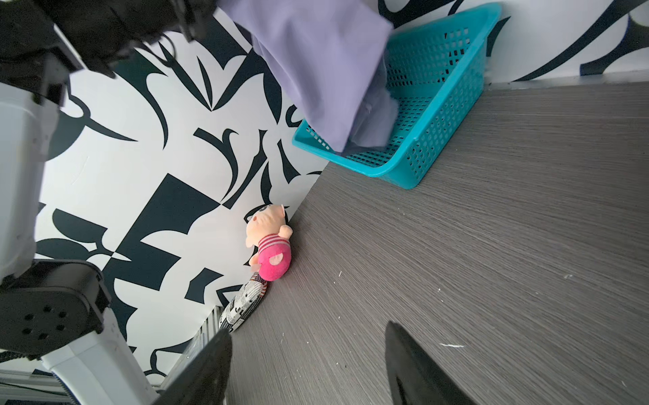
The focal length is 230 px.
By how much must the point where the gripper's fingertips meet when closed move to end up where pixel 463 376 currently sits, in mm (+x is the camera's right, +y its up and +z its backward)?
(156, -114, -136)

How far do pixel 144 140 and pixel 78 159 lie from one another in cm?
11.7

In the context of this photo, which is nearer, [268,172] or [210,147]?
[210,147]

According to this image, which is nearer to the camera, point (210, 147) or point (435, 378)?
point (435, 378)

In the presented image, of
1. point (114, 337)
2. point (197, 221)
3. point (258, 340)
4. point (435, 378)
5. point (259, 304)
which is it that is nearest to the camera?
point (435, 378)

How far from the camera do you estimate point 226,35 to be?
0.483 meters

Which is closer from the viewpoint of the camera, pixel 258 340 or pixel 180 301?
pixel 258 340

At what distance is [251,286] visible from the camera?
52.2 centimetres

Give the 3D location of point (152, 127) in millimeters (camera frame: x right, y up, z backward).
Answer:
(-332, 153, -478)

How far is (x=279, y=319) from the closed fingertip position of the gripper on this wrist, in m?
0.404

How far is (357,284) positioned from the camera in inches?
14.47

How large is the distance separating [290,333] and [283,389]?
0.077 m

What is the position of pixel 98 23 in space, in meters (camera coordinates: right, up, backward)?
(-0.219, 0.176, -0.234)

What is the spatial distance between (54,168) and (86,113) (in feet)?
0.381

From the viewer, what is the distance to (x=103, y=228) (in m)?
0.494

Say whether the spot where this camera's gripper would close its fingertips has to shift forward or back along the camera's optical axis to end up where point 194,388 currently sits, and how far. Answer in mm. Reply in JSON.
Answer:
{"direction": "back", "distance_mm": 31}

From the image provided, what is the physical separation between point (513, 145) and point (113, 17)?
0.491m

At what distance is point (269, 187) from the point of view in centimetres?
63.4

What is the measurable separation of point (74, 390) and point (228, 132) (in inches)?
18.57

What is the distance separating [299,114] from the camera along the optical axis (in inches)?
23.84

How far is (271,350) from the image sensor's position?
43.3 cm

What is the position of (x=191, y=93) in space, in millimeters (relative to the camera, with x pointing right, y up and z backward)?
(-257, 224, -489)

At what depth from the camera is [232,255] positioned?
65.0 cm

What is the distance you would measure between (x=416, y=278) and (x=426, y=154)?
6.75 inches

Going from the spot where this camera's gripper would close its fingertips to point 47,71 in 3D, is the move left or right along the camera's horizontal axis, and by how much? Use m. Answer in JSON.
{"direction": "left", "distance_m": 0.257}

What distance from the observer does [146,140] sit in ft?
1.579

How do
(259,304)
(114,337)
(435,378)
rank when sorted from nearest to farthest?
1. (435,378)
2. (114,337)
3. (259,304)
